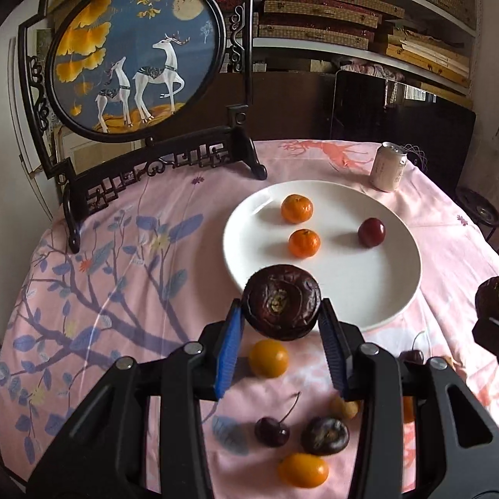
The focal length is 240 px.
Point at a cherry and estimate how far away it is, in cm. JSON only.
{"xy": [273, 431], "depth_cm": 14.6}
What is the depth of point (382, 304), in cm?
24.7
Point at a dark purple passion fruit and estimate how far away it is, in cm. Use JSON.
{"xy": [281, 307], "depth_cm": 11.1}
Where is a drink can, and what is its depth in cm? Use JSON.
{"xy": [388, 172], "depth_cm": 40.6}
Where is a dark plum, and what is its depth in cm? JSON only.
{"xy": [371, 232], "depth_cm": 29.8}
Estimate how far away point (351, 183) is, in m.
0.448
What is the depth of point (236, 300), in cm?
11.5
